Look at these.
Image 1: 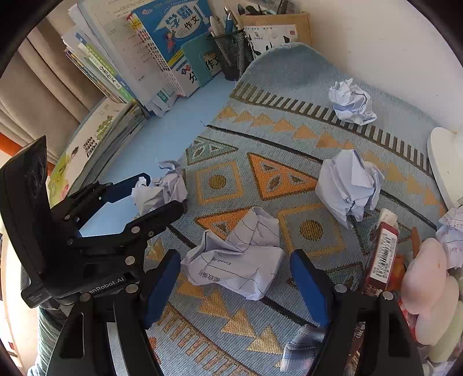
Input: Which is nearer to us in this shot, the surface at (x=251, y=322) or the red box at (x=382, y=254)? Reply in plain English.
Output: The red box at (x=382, y=254), I think.
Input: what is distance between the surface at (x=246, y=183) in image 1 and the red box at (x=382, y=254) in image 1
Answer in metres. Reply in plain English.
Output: My estimate is 0.130 meters.
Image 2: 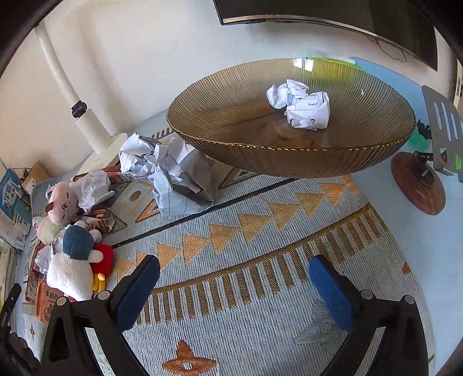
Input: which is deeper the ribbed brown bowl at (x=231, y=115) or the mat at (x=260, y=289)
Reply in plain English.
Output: I'd go with the ribbed brown bowl.
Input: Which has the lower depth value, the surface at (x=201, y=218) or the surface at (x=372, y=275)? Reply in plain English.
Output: the surface at (x=372, y=275)
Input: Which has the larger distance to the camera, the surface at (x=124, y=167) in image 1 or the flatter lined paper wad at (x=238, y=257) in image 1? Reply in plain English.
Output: The surface at (x=124, y=167) in image 1, I'd say.
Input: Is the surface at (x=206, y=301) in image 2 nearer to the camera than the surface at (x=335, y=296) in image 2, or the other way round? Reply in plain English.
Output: That would be the surface at (x=335, y=296) in image 2.
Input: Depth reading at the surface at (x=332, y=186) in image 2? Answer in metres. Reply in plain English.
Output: Its depth is about 0.148 meters.
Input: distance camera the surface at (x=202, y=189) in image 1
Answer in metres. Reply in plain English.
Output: Roughly 0.182 meters from the viewpoint.
